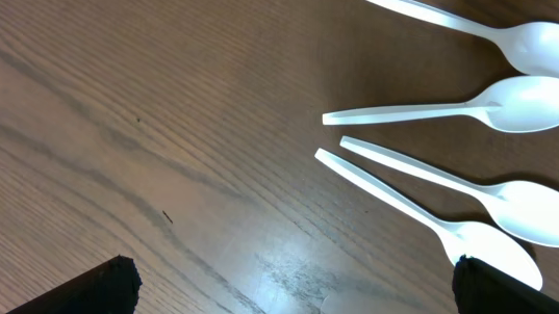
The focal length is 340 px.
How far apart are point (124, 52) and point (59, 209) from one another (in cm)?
15.3

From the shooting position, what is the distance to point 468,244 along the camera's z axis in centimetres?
22.5

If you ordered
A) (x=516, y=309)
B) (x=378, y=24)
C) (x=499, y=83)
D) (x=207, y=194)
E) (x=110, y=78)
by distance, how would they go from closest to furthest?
(x=516, y=309), (x=499, y=83), (x=378, y=24), (x=207, y=194), (x=110, y=78)

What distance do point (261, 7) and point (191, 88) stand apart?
0.286ft

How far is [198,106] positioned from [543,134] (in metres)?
0.254

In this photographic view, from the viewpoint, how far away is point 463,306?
0.293 ft

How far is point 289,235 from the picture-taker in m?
0.259

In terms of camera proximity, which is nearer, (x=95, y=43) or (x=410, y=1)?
(x=410, y=1)

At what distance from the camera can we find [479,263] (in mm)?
84

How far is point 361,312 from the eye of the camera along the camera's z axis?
245 mm

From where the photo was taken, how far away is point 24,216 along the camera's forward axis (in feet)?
1.047

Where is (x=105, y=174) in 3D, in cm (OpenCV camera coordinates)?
(-15.2, 1.5, 30.0)

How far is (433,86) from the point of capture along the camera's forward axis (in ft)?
0.779

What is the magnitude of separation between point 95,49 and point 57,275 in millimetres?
206

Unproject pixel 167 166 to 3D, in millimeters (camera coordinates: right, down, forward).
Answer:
(-94, 8, 286)

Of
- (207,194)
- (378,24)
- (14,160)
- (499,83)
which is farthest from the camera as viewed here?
(14,160)

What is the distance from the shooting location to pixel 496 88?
0.223 meters

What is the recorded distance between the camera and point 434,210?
0.770 ft

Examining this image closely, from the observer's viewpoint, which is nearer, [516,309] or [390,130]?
[516,309]

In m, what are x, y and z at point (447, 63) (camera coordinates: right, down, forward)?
(0.120, -0.067, 0.236)

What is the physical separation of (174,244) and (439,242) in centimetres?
20.6

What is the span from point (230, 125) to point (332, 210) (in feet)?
0.344

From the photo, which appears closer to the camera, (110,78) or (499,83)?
(499,83)
